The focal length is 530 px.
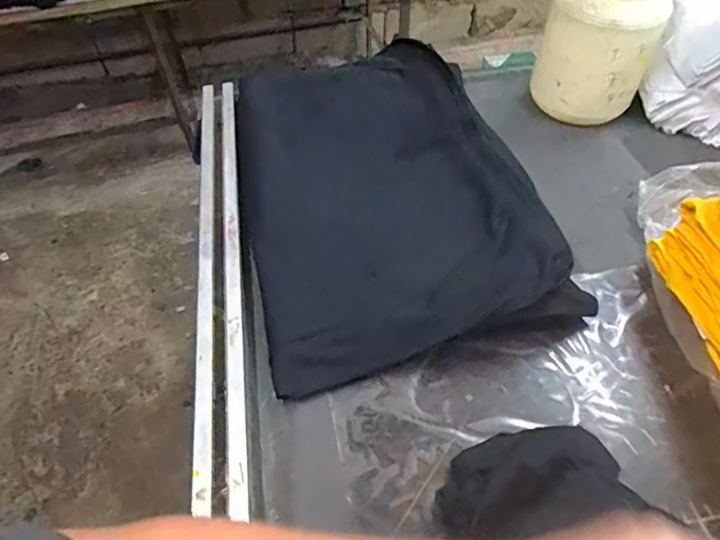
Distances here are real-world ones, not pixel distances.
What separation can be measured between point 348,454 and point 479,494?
0.13m

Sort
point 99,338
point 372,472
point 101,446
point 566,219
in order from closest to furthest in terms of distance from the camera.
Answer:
point 372,472 < point 566,219 < point 101,446 < point 99,338

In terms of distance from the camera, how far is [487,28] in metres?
2.37

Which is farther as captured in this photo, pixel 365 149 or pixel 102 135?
pixel 102 135

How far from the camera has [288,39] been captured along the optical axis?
2246mm

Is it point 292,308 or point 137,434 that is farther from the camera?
point 137,434

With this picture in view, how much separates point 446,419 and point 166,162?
5.718ft

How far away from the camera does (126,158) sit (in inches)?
78.00

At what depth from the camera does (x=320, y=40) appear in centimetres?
226.2

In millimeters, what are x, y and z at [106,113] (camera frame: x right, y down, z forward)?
(-956, -590, 1983)

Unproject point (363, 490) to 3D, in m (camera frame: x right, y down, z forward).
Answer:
(0.004, 0.212, 0.505)

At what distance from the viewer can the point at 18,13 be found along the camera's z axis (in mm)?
1447

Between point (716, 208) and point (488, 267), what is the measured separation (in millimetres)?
250

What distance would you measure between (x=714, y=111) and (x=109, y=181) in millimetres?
1875

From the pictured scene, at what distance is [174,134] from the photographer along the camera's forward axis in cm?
198.5

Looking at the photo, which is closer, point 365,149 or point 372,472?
point 372,472

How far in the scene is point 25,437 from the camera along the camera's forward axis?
4.483 feet

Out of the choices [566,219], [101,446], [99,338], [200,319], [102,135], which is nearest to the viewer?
[200,319]

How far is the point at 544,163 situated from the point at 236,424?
1.937 ft

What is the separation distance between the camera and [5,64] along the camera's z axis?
2102 millimetres

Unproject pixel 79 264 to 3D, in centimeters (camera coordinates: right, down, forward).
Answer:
(-90.5, -1.7, 169.6)

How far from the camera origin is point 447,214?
645 millimetres

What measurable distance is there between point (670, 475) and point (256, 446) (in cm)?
40.6
